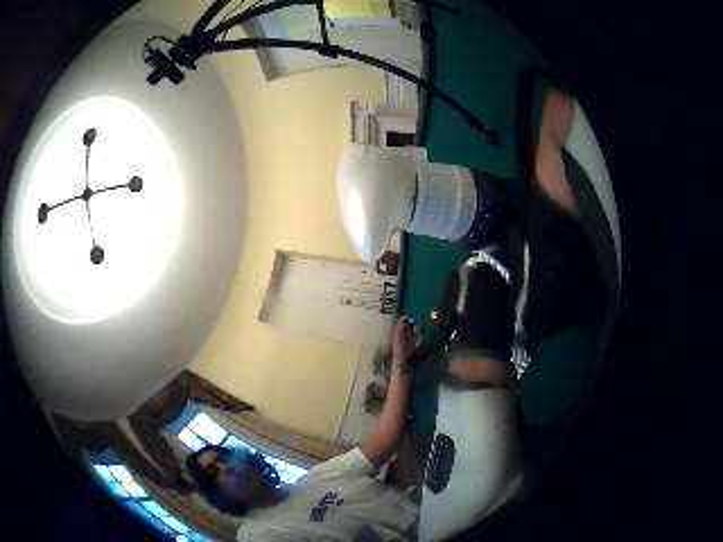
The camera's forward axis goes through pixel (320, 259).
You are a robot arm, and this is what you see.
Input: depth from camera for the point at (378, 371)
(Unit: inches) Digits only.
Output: 82.2
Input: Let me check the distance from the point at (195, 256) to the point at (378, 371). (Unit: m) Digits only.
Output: 3.559
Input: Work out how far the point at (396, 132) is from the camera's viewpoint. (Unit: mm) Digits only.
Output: 2294
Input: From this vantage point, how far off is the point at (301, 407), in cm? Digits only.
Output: 202.7
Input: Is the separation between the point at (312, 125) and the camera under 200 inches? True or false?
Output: true
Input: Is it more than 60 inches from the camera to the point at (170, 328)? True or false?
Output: true
